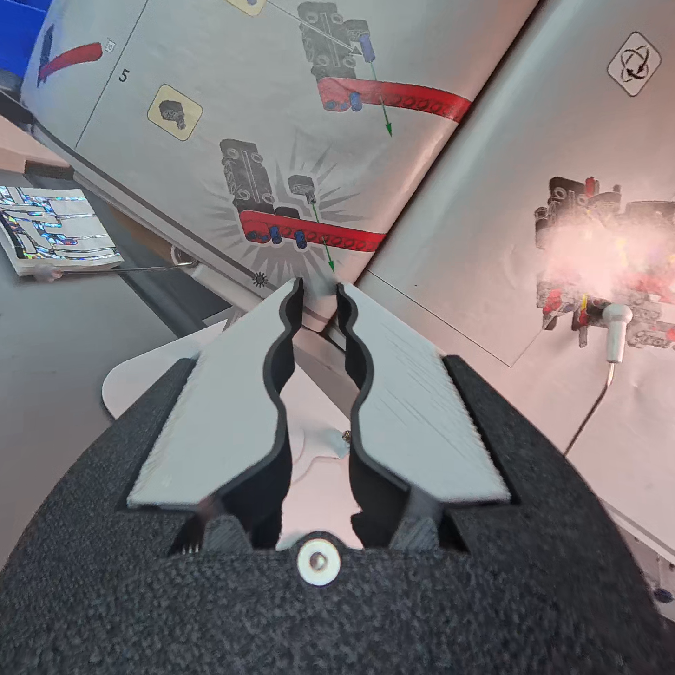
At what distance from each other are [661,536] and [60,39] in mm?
355

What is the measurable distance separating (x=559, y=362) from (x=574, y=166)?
0.08 m

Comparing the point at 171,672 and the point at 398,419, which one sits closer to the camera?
the point at 171,672

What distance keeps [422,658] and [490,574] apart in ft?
0.05

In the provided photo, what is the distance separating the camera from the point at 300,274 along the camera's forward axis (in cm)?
15.2

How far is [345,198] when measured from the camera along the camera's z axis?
14.6 centimetres

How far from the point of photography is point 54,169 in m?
0.13

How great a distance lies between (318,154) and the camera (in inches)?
5.68

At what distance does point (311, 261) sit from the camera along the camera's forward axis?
15.1 centimetres

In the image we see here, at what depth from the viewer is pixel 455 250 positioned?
149 millimetres

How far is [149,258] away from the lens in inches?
14.43

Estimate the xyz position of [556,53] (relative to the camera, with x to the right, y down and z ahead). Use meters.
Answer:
(0.080, -0.105, 0.136)

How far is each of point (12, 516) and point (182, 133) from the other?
0.22m

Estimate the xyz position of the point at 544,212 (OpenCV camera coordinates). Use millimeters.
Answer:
(80, -49, 147)

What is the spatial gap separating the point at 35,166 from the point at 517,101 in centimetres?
17.7

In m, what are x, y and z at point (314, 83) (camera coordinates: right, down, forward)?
(-0.009, -0.099, 0.141)

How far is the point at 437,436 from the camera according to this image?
0.251 ft

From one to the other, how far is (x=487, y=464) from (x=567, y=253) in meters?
0.12

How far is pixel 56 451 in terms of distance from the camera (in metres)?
0.23
